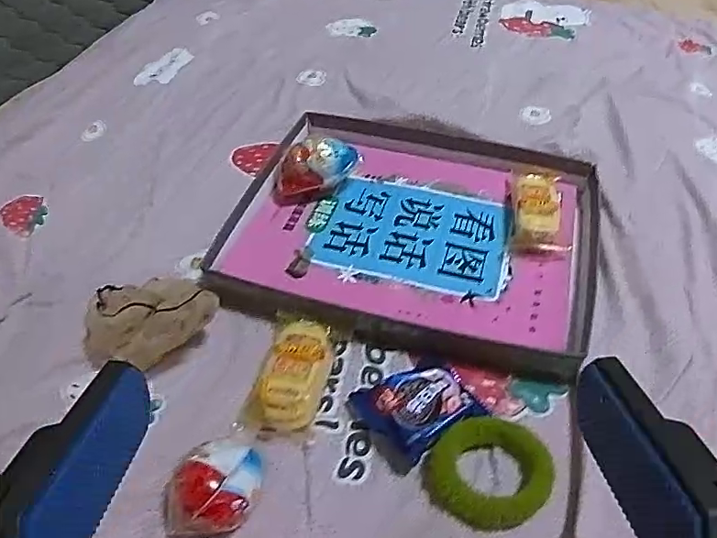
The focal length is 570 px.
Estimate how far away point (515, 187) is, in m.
0.51
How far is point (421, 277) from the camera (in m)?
0.46
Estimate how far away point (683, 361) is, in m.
0.37
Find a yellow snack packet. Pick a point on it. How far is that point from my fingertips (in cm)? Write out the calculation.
Where the fingertips would meet: pixel (370, 363), depth ≈ 12.9 cm
Yellow snack packet: pixel (292, 371), depth ≈ 36.4 cm
Ahead = object depth - fingertip depth = 36.4 - 12.9 = 23.5 cm
Right of the fingertips ≈ -5.1 cm
Down from the fingertips ≈ 7.3 cm
Total distance = √(ahead² + right² + down²) = √(23.5² + (-5.1)² + 7.3²) = 25.1 cm
